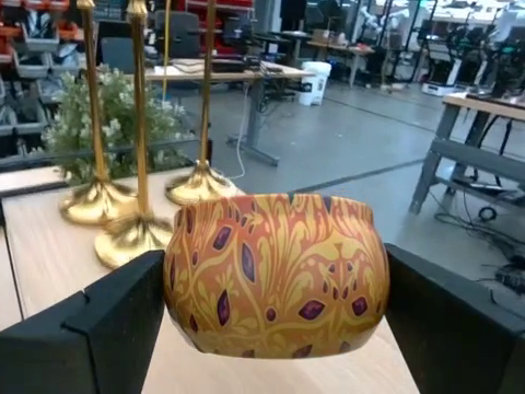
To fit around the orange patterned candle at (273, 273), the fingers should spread 35 mm.
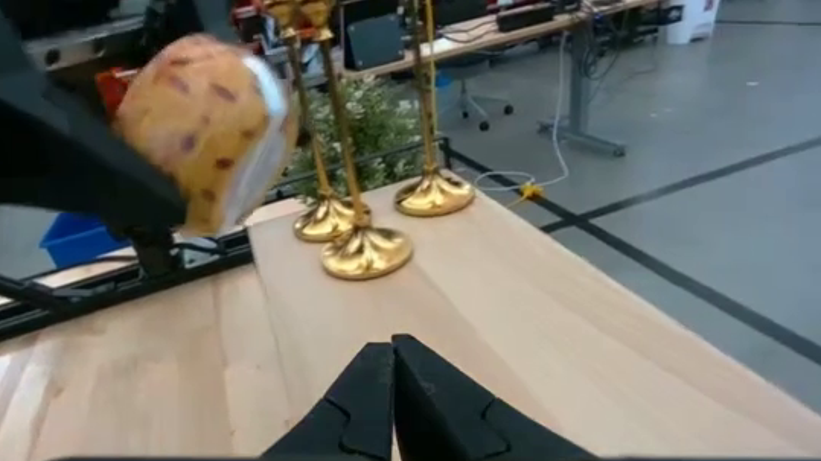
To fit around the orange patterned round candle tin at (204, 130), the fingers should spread 47 mm.
